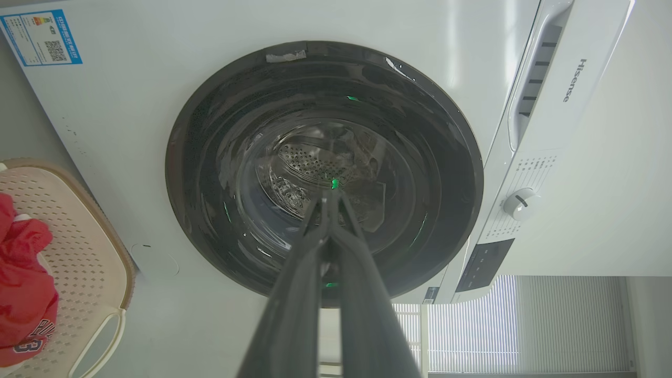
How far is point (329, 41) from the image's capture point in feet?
1.030

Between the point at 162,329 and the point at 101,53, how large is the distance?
0.686 m

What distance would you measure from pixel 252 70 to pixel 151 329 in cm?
71.7

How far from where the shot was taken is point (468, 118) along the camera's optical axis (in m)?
0.353

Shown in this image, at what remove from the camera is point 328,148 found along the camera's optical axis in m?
0.414

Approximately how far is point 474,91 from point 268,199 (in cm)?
37.0

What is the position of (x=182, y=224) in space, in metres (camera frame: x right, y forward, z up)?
(-0.265, 0.445, -0.075)

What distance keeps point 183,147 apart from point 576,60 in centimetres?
55.9

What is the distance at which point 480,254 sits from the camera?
53.2 centimetres

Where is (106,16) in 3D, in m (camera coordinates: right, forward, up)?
(-0.308, 0.326, 0.223)

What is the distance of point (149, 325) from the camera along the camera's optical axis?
633 millimetres

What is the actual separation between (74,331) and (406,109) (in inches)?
24.44

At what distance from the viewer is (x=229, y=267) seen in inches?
19.21

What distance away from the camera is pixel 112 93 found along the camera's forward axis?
37.8 centimetres

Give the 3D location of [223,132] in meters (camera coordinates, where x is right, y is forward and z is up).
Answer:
(-0.156, 0.361, 0.070)

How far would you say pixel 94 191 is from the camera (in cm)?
48.2

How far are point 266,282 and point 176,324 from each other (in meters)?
0.443

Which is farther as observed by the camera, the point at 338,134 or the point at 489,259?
the point at 489,259

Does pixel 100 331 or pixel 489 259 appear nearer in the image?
pixel 100 331

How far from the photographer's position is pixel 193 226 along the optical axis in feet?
1.474

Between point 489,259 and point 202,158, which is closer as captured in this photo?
point 202,158
